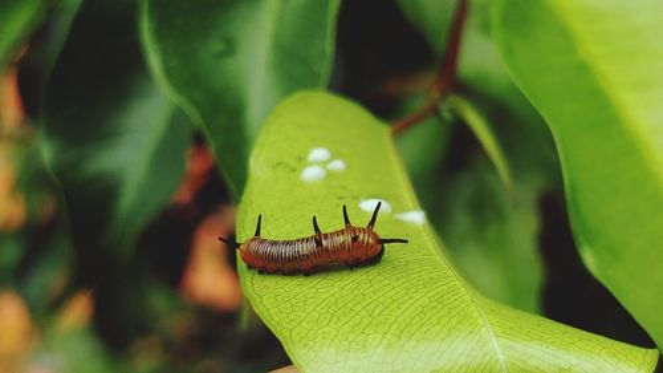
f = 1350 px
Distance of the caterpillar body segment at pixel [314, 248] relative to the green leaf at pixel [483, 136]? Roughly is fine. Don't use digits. Six centimetres
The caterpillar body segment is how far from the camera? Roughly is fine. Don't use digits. Nineteen centimetres
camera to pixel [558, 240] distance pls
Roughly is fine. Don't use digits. Twenty-eight centimetres
